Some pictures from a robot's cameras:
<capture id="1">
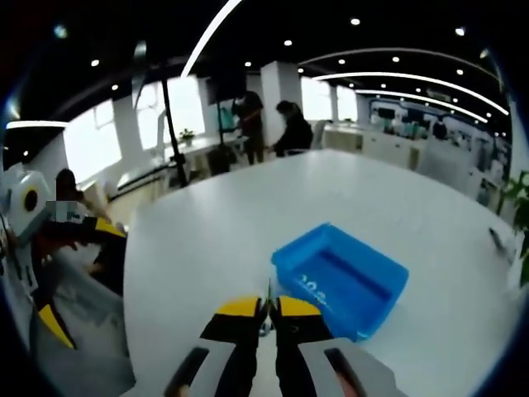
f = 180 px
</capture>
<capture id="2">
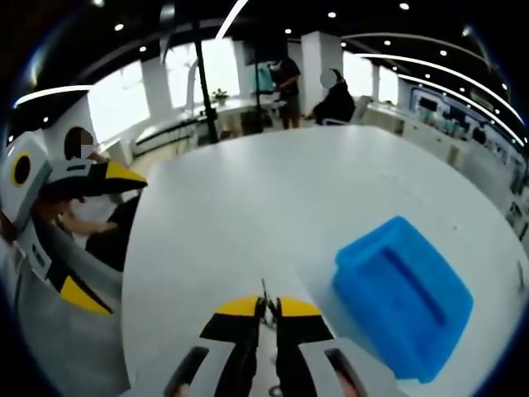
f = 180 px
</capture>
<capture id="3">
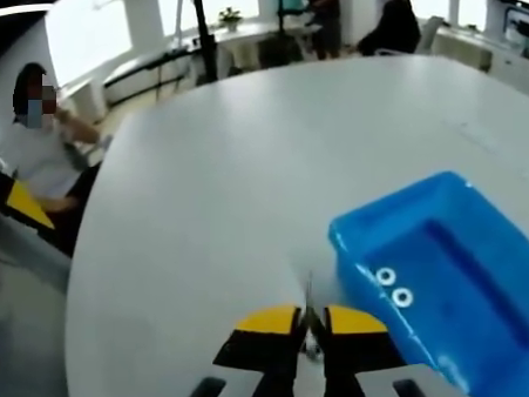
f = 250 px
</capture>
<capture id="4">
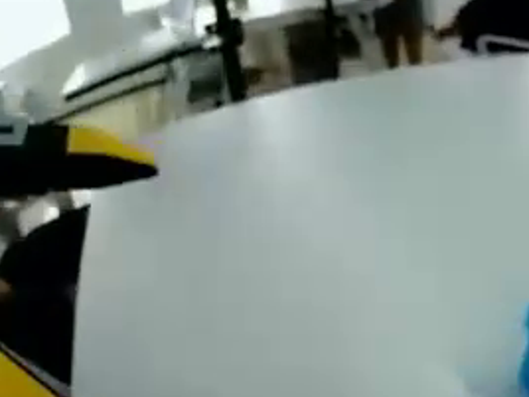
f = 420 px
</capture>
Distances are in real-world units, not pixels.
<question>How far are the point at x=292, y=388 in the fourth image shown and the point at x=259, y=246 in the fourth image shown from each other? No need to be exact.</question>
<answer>approx. 15 centimetres</answer>
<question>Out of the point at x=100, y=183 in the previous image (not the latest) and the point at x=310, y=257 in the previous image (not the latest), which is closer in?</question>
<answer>the point at x=310, y=257 in the previous image (not the latest)</answer>
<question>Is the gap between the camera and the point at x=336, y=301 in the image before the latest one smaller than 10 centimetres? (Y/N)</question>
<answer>N</answer>
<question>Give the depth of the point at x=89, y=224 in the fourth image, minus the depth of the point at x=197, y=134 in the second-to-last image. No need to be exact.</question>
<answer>7 centimetres</answer>
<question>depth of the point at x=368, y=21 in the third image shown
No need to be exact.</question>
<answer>approx. 266 centimetres</answer>
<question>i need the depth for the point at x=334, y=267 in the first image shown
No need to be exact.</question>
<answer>approx. 27 centimetres</answer>
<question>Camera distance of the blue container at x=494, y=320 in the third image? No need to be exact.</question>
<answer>approx. 11 centimetres</answer>
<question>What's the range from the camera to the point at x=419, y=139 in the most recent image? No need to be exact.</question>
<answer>approx. 48 centimetres</answer>
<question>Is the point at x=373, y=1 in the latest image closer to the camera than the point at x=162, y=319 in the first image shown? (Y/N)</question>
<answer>N</answer>
